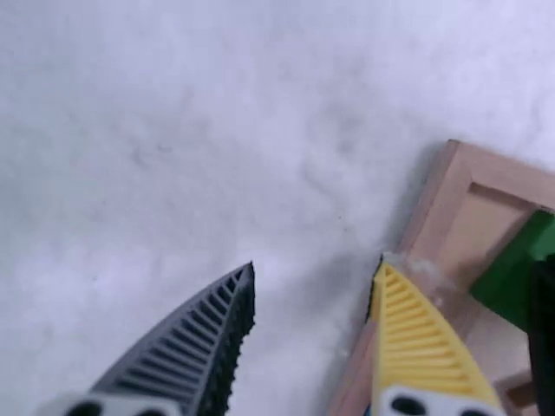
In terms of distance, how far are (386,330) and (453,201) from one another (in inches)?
2.00

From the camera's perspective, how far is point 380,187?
127mm

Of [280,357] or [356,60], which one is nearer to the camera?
[356,60]

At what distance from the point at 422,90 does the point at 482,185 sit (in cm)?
3.4

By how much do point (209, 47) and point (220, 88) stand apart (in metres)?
0.012

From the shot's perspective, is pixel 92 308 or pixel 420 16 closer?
pixel 420 16

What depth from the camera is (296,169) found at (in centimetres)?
12.5

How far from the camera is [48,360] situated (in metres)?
0.143

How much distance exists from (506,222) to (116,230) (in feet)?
0.420

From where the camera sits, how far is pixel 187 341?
0.091 meters

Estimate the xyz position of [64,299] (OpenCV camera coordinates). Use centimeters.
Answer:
(-7.4, 3.1, 13.7)

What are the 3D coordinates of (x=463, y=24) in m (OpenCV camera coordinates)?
(0.054, -0.054, 0.114)

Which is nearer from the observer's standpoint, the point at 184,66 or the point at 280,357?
the point at 184,66

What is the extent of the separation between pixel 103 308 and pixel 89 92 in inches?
2.86

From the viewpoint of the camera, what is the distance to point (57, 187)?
12.7cm

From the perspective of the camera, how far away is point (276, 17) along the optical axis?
0.114 metres

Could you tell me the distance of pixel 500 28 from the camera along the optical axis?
0.115 m

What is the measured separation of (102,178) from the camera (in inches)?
4.97

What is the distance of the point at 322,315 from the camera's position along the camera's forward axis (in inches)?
5.44

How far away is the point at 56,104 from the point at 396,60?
0.341 feet

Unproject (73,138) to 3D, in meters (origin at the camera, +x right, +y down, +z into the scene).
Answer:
(-0.064, -0.022, 0.123)
